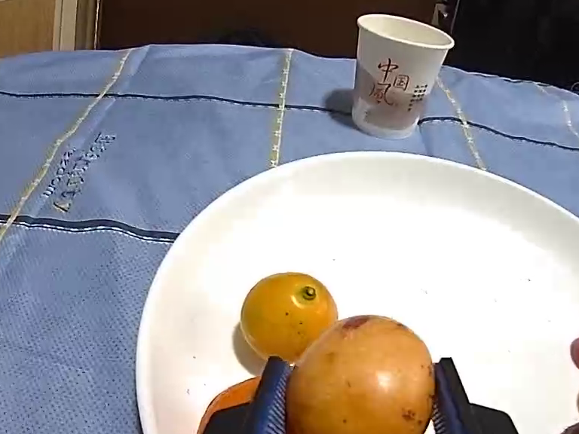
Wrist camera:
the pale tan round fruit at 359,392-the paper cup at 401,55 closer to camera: the pale tan round fruit
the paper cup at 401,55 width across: 59 millimetres
